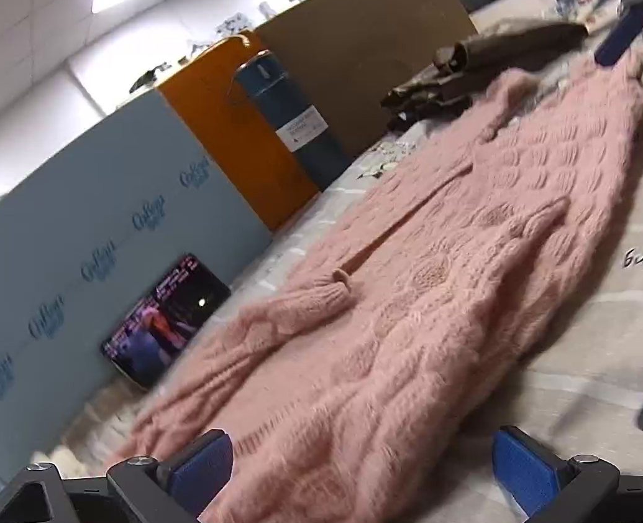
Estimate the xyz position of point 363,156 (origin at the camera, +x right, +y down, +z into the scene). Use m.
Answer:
(0.055, -0.142, 0.614)

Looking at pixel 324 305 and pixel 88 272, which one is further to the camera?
pixel 88 272

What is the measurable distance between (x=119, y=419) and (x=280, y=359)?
0.733 feet

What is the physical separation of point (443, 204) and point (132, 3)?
13.416 ft

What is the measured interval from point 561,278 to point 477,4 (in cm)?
220.7

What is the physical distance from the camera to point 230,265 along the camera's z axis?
22.17 inches

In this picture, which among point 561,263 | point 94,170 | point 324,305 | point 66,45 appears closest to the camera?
point 561,263

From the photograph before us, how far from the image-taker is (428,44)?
0.757m

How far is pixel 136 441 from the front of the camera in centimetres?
28.6

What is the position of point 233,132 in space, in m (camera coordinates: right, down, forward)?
(-0.124, -0.182, 0.630)

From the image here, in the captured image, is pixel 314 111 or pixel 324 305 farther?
pixel 314 111

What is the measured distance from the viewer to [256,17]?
417.7cm

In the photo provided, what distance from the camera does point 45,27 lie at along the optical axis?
8.406 ft

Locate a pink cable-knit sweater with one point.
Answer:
(425, 280)

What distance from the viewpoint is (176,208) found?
53.4 centimetres

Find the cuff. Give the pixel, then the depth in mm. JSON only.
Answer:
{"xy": [325, 298], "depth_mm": 274}

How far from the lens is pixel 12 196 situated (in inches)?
16.32

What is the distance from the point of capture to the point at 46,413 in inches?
15.53

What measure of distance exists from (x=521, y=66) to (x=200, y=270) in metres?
0.443
